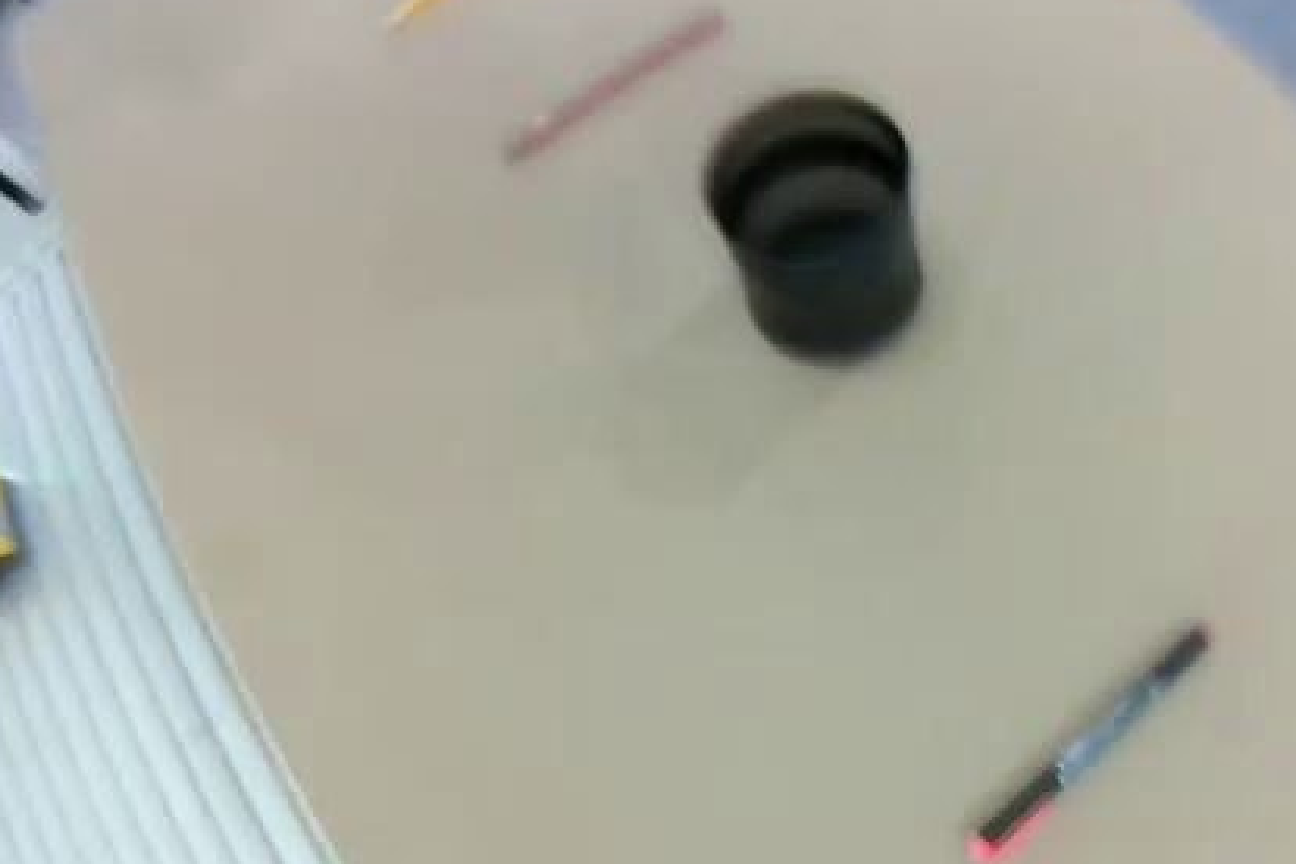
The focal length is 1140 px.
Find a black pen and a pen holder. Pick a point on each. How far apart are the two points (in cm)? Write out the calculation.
Black pen: pixel (997, 834), depth ≈ 44.4 cm
Pen holder: pixel (809, 173), depth ≈ 47.7 cm
Gap in the image plane ≈ 29.0 cm
Depth gap = 47.7 − 44.4 = 3.3 cm
Total distance = √(gap in the image plane² + depth gap²) = √(29.0² + 3.3²) = 29.2 cm
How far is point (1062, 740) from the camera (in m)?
0.46
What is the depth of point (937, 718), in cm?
46.7
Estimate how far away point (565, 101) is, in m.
0.57
